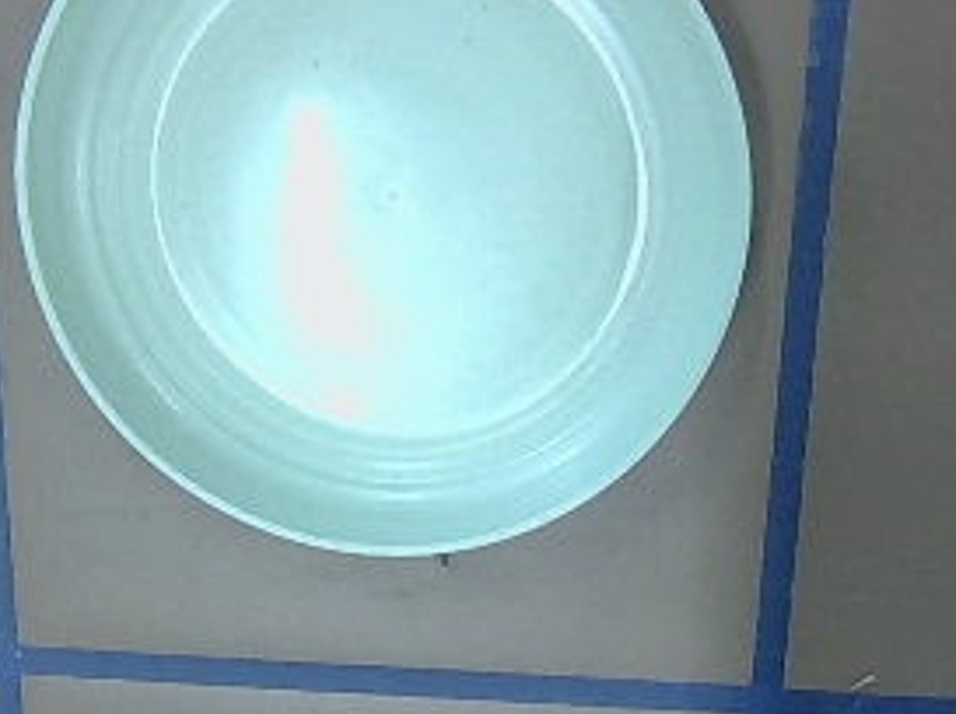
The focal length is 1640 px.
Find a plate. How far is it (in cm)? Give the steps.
Pixel: (383, 162)
Endpoints: (19, 182), (751, 182)
Span in the image = 751 − 19 = 732 px
True span ≈ 19.6 cm
Distance from the camera = focal length × true span ÷ span in the image = 1640 × 19.6 ÷ 732 = 43.9 cm
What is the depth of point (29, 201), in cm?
44.0
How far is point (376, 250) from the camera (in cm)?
45.8
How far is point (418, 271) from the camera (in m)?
0.460
